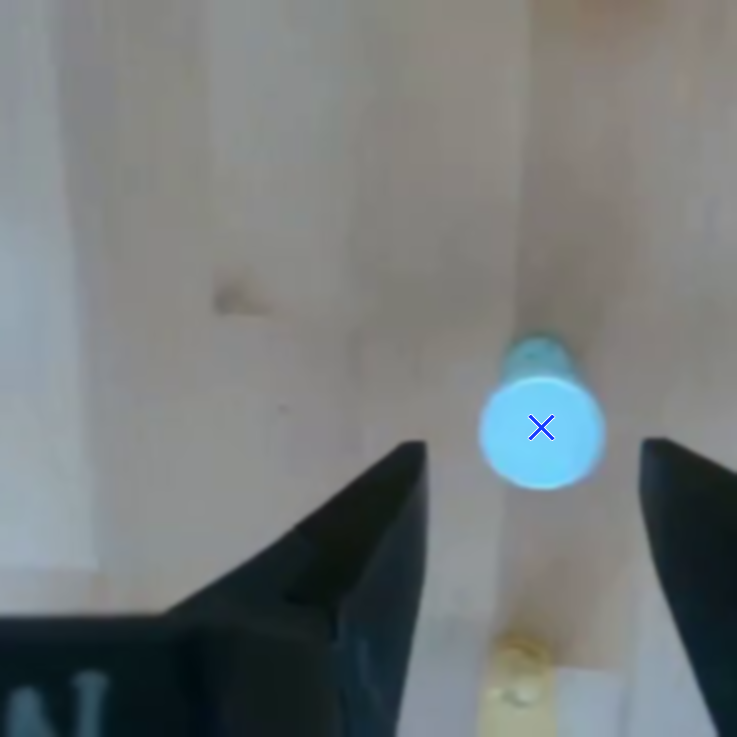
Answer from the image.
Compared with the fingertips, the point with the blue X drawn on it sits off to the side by 0.5 cm to the right.
